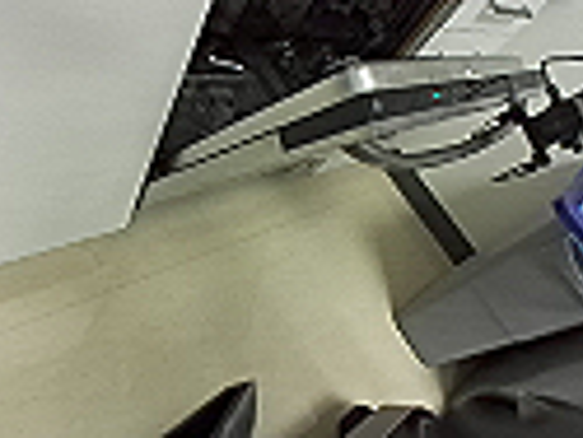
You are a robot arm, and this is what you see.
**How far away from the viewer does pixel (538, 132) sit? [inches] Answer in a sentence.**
In this image, the depth of pixel (538, 132) is roughly 27.0 inches.

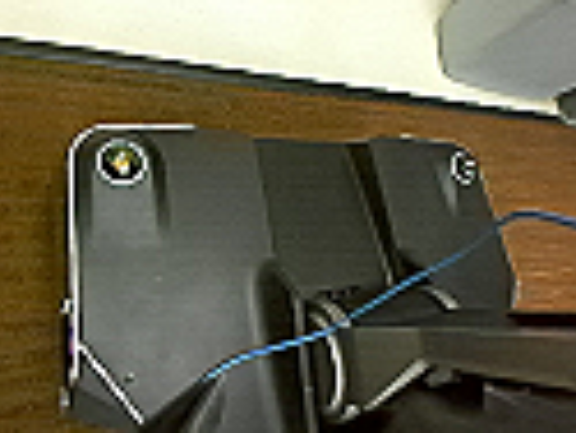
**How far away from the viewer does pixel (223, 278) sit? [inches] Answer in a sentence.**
In this image, the depth of pixel (223, 278) is roughly 18.9 inches.

